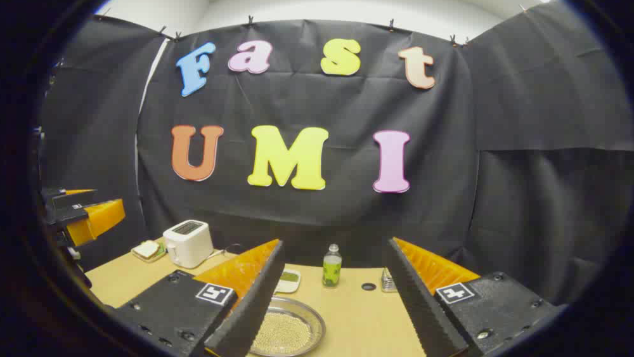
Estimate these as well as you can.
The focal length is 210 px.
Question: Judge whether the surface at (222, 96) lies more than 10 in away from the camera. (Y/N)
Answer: Y.

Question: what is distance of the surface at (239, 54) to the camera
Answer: Roughly 33.4 in.

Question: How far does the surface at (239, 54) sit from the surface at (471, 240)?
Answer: Roughly 65.3 in.

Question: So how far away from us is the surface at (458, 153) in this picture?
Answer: Roughly 32.4 in.

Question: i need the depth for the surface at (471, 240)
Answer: Roughly 30.3 in.

